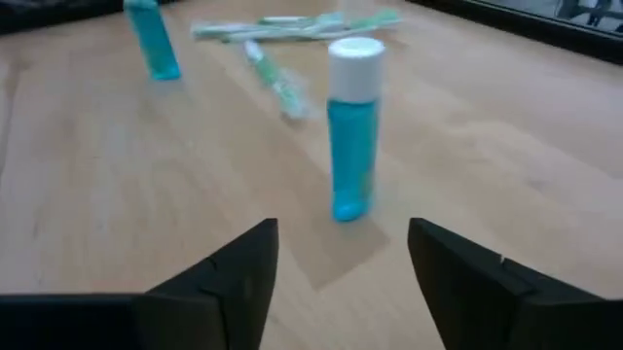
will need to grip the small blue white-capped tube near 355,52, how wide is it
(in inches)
0.8 inches
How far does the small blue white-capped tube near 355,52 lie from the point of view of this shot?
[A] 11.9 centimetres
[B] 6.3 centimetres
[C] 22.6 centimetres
[A] 11.9 centimetres
